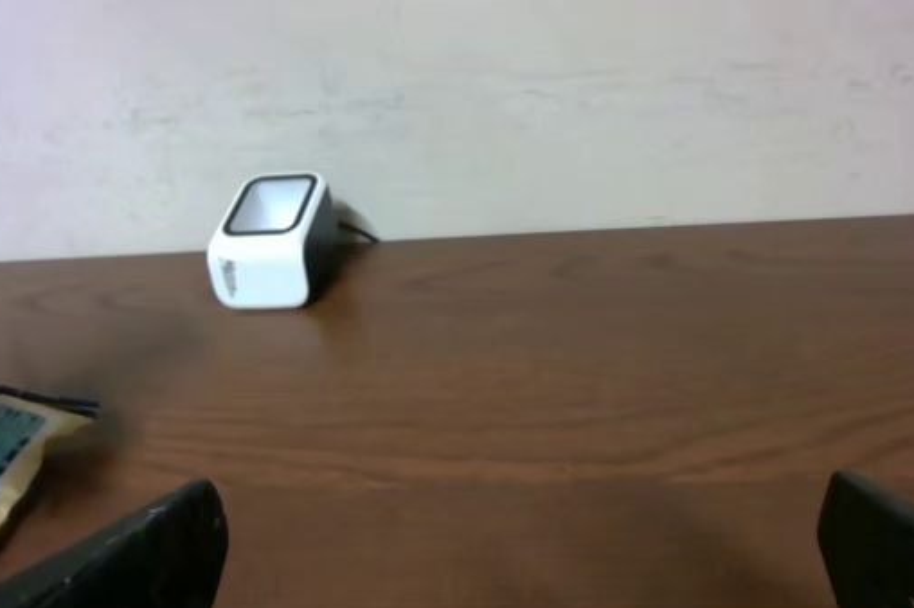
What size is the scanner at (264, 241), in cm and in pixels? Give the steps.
Real size ≈ 10.5 cm
Opposite edges: (211, 241), (335, 241)
Apparent size = 335 - 211 = 124 px
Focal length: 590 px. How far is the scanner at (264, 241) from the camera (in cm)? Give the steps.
Distance from the camera = focal length * real size / apparent size = 590 * 10.5 / 124 = 50.0 cm
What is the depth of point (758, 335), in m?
0.412
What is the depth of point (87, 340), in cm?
48.4
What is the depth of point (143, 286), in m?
0.566
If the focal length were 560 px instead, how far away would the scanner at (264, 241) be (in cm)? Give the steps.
Distance from the camera = focal length * real size / apparent size = 560 * 10.5 / 124 = 47.4 cm
